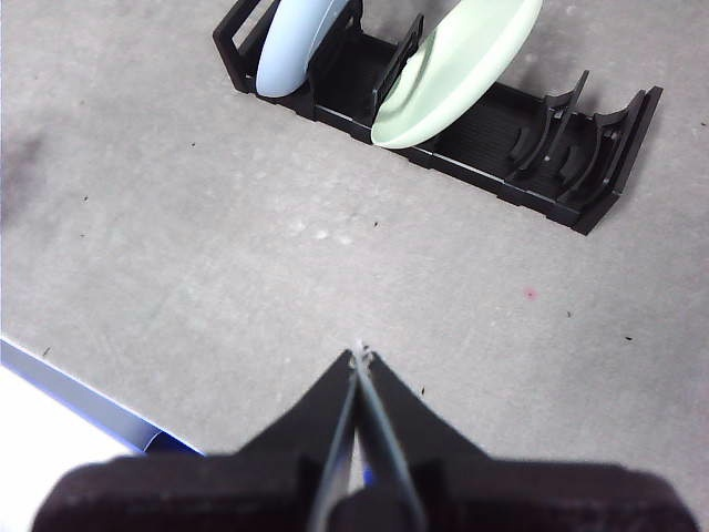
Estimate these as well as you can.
What distance separates the rack near <521, 155> from the camera? Use centimetres.
Maybe 49.1 cm.
Locate the blue plate with one point.
<294, 45>
Find which of pixel <68, 152> and pixel <633, 116> lies farther from the camera.
Pixel <68, 152> is farther.
